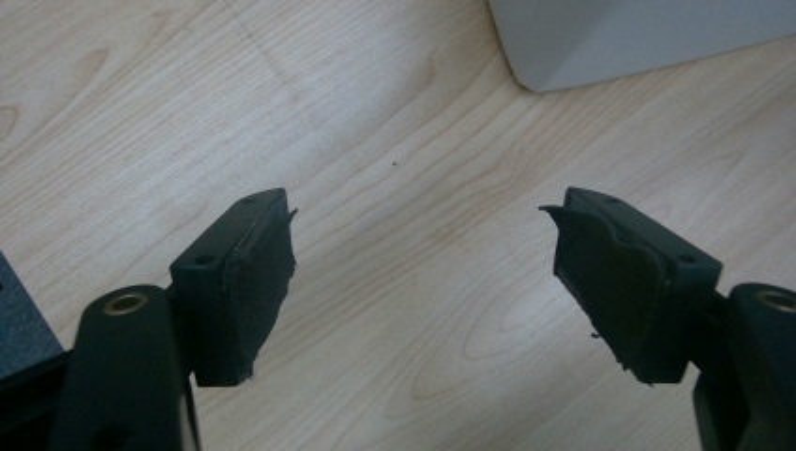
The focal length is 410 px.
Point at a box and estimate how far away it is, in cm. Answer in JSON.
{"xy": [601, 44], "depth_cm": 15.8}
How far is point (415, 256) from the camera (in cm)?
20.0
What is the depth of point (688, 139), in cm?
21.2
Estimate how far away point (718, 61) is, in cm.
21.8
